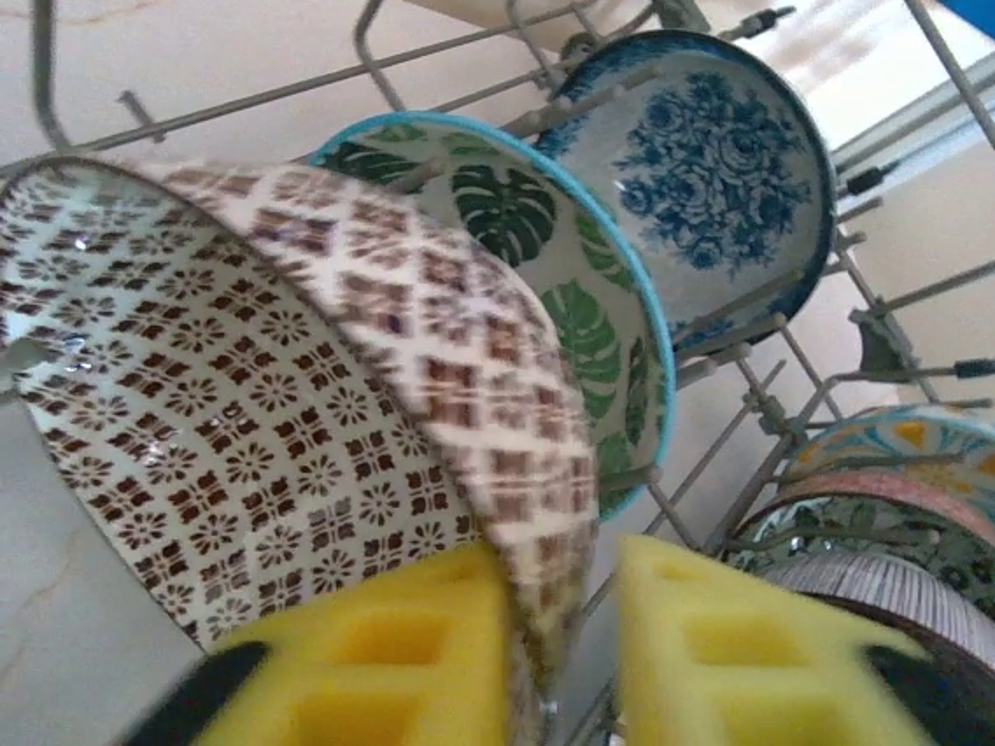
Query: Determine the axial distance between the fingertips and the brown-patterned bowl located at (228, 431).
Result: 2.0 in
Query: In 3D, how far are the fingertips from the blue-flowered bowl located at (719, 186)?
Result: 8.5 in
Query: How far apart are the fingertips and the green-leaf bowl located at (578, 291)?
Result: 4.8 in
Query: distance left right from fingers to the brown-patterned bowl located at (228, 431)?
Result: Left by 2.8 in
